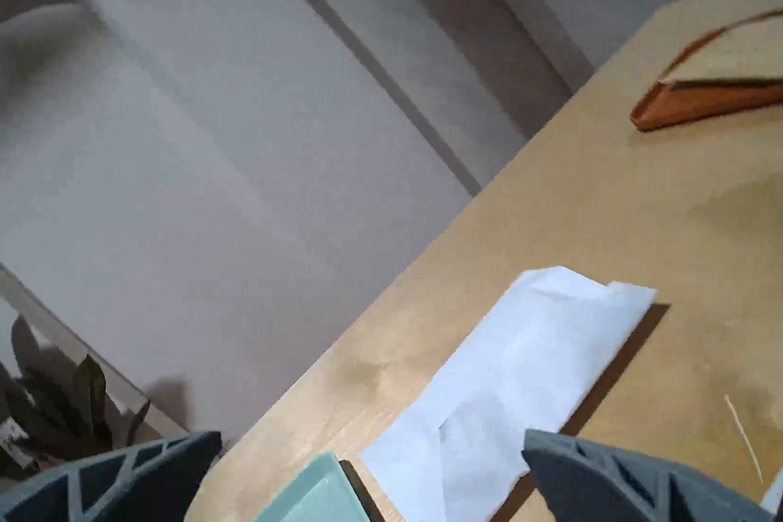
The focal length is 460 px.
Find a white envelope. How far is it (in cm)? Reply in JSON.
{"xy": [448, 463], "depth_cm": 22.3}
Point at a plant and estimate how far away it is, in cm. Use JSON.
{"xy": [62, 433], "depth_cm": 118.9}
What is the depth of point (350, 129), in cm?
151.8
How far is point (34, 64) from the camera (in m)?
1.328
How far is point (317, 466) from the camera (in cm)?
36.1
